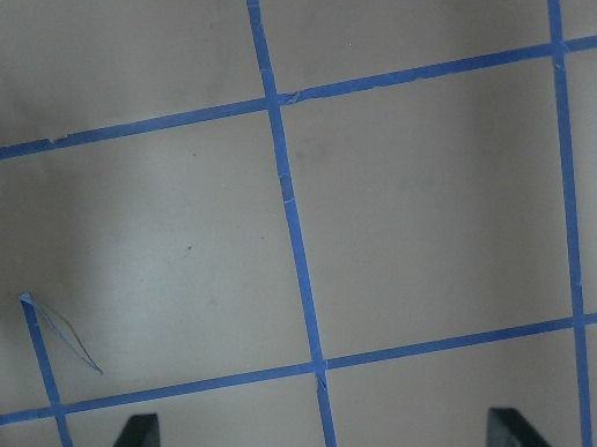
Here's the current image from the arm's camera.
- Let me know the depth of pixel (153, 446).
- around 135mm
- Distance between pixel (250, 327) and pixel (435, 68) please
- around 275mm
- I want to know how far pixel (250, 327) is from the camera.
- around 484mm
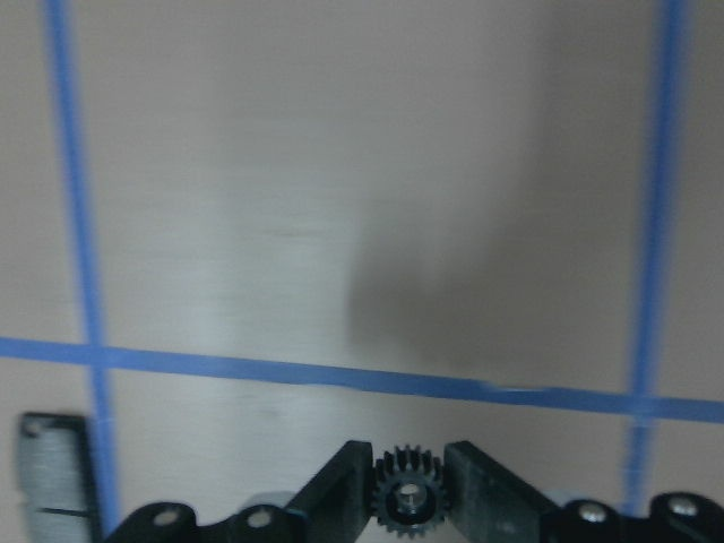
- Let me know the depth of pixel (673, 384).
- around 216mm
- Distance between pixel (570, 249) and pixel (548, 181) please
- around 29mm
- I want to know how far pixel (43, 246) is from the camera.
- around 223mm
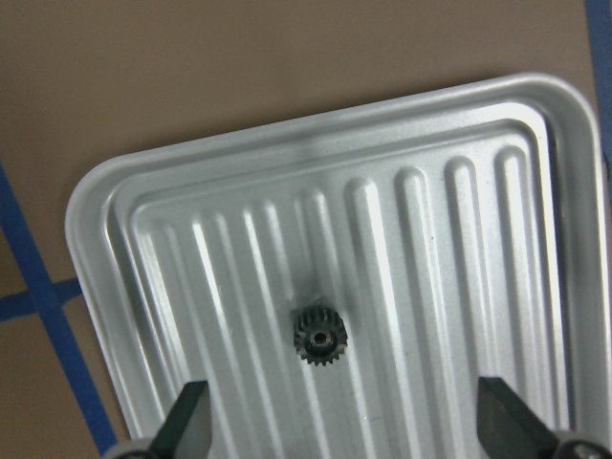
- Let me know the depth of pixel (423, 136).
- around 171mm
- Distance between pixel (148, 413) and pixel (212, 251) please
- around 78mm
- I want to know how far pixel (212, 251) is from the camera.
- around 176mm
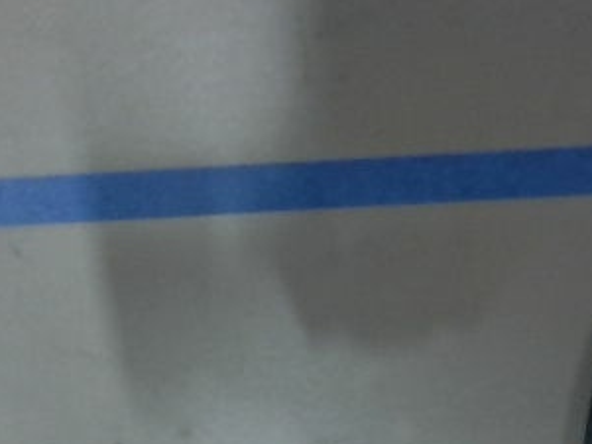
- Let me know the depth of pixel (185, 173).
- around 179mm
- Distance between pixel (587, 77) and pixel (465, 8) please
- around 27mm
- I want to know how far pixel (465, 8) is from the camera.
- around 170mm
